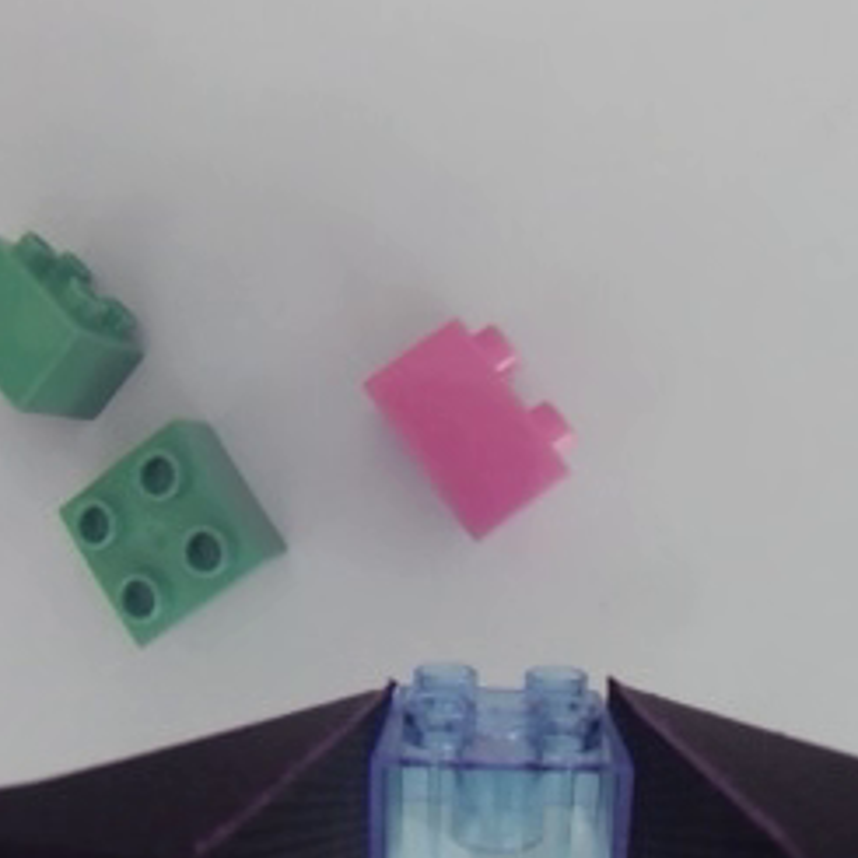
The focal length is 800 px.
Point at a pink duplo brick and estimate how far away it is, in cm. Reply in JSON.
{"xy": [485, 439], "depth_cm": 12.7}
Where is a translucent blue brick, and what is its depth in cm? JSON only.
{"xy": [499, 761], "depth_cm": 8.9}
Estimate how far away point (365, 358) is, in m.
0.155
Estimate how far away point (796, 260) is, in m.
0.159
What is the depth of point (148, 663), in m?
0.155
